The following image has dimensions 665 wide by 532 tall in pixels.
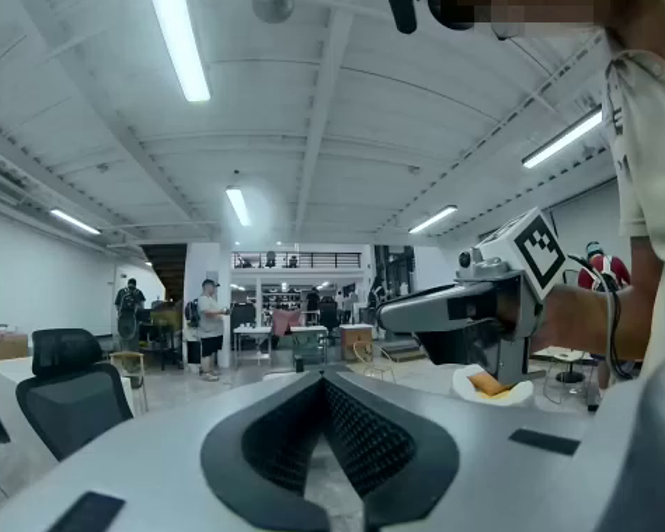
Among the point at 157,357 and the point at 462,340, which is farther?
the point at 157,357

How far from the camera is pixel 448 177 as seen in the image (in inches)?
103.75

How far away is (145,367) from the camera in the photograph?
9.675ft

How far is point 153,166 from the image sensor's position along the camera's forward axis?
6.200ft

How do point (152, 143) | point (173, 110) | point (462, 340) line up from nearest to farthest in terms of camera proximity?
point (462, 340)
point (173, 110)
point (152, 143)

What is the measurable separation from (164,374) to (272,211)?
354.2 cm

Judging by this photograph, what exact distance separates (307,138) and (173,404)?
344.5 cm

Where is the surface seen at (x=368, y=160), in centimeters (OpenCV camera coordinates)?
(44.6, -128.0, 241.1)

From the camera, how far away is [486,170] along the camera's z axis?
2.485 m

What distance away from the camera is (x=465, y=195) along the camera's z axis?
10.566 feet

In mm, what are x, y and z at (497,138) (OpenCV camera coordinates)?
(1825, -1391, 1805)

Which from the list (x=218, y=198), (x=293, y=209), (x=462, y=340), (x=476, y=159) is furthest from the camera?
(x=293, y=209)

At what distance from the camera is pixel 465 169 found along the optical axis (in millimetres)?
2344

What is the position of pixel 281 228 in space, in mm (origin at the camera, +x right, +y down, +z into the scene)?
(-1118, -835, 4497)

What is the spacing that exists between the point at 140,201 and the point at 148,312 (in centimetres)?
242.3

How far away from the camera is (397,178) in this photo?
2817 mm

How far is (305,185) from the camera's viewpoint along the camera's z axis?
2601 mm

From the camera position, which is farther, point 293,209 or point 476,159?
point 293,209

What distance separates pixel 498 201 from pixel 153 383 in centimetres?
662.9

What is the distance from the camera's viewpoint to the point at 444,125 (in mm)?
1814

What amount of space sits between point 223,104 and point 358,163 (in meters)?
1.622

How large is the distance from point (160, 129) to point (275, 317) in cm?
387.5

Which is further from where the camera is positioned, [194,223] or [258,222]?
[258,222]
